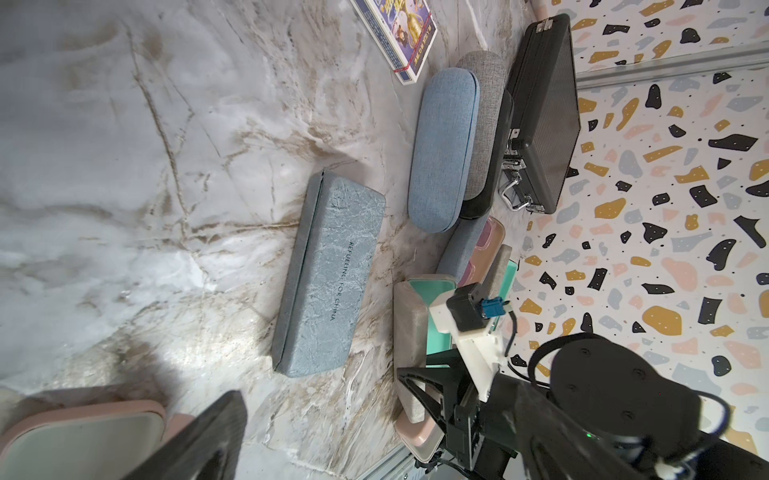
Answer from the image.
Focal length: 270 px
Prompt: Right or left: which way to slide the gripper toward the blue case @ (444, 141)?
Response: right

Prompt: If I want the fingers aimed exactly at the grey fabric case @ (343, 211), how do I shift them without going forward?
Response: left: 2.9 cm and up: 1.6 cm

Prompt: How far does the hand need to go straight ahead to be even with the grey fabric case @ (343, 211)?
Response: 14.4 cm

Prompt: how far forward along the gripper's pointing direction is the blue case @ (444, 141) relative to the finger tips
Response: 23.9 cm

